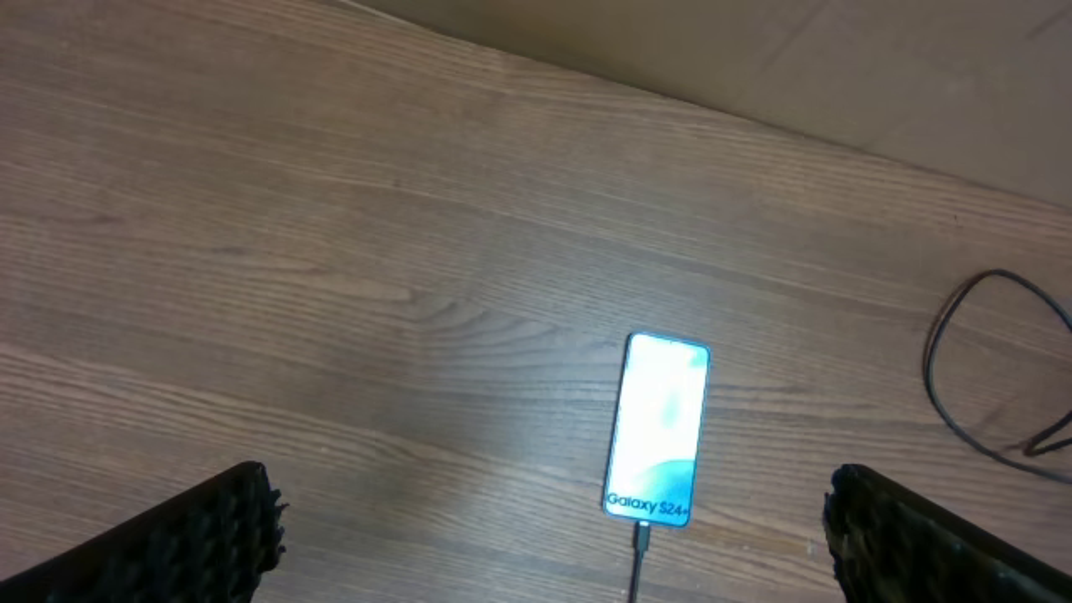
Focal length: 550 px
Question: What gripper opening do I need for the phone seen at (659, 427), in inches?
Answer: 2.9 inches

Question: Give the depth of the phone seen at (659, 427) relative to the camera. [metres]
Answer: 0.475 metres

